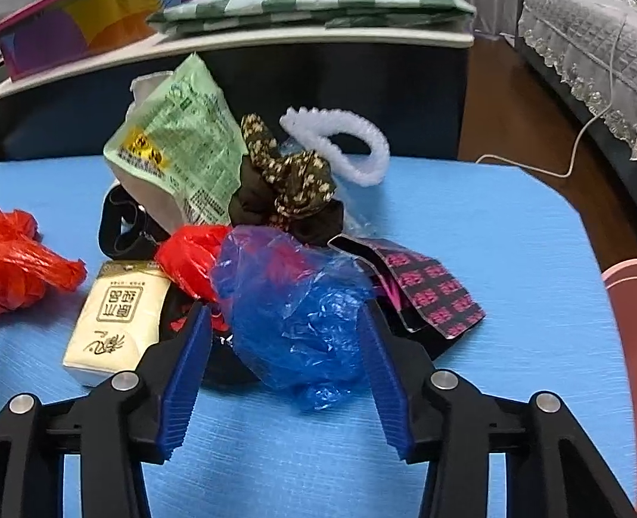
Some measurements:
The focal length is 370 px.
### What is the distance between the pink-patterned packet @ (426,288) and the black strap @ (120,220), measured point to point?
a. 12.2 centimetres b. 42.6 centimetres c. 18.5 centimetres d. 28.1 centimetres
c

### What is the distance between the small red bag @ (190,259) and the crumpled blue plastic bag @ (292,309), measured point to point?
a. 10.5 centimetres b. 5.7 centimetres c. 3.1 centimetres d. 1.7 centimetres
b

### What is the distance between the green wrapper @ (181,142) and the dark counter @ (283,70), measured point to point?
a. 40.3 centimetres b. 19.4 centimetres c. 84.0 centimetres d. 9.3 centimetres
d

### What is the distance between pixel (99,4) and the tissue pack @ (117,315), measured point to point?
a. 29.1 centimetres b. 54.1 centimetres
a

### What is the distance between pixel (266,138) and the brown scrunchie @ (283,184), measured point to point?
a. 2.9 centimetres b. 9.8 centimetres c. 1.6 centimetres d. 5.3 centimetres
a

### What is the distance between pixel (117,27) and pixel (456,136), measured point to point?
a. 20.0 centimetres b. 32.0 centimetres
b

